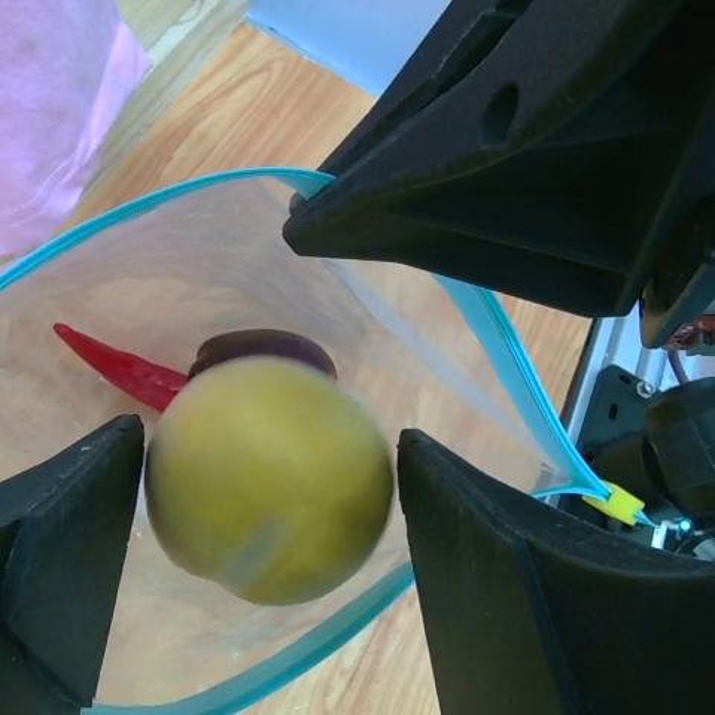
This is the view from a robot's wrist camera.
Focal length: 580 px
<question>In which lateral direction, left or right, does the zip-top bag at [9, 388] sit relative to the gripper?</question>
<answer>Left.</answer>
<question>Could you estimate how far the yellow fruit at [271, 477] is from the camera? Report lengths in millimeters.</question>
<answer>121 mm.</answer>
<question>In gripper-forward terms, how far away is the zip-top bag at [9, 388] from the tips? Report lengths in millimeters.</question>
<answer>146 mm.</answer>
